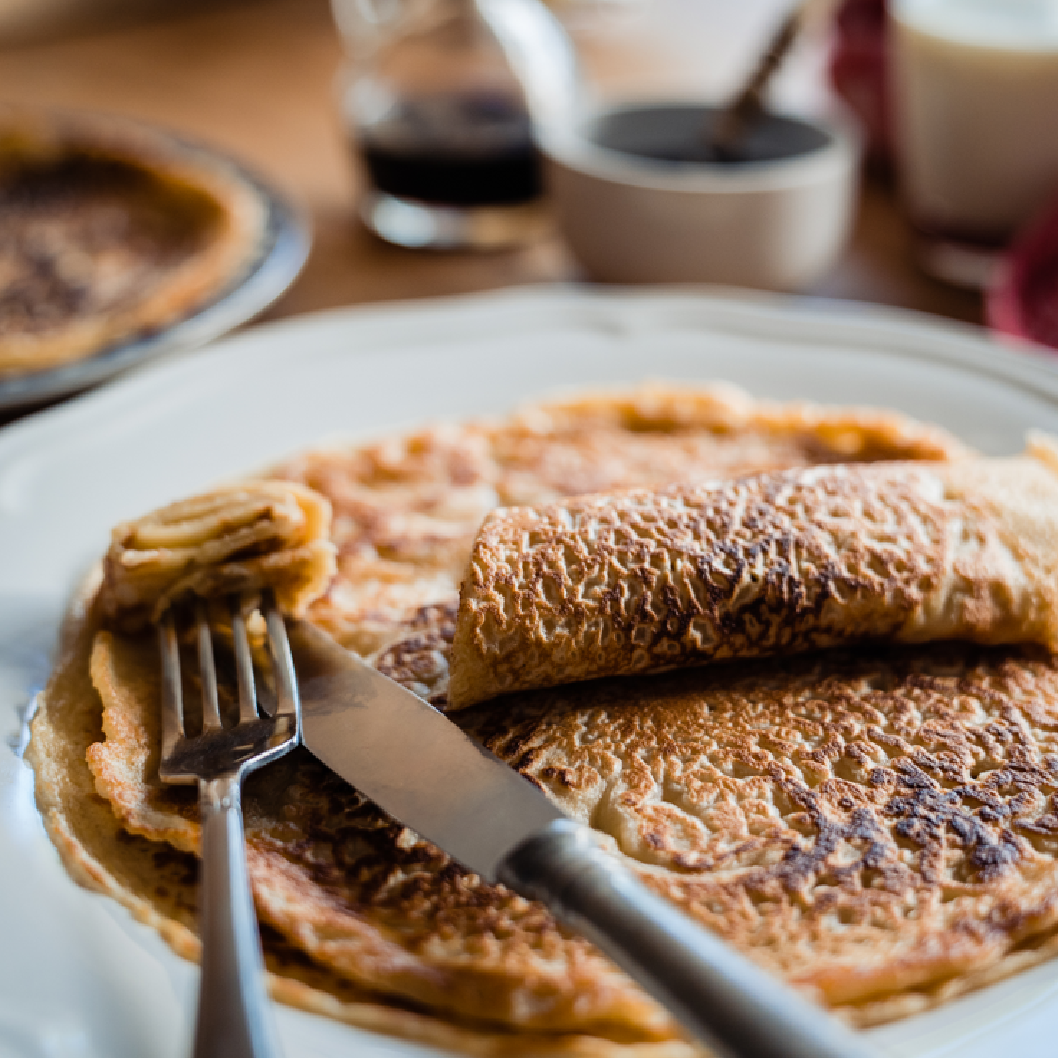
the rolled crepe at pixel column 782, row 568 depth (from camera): 34.7 centimetres
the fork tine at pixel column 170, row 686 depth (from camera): 33.7 centimetres
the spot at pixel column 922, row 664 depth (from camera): 35.6 centimetres
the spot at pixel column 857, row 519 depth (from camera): 35.9 centimetres
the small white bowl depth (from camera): 49.5 centimetres
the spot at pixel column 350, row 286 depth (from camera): 53.0 centimetres
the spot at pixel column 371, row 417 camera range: 43.1 centimetres
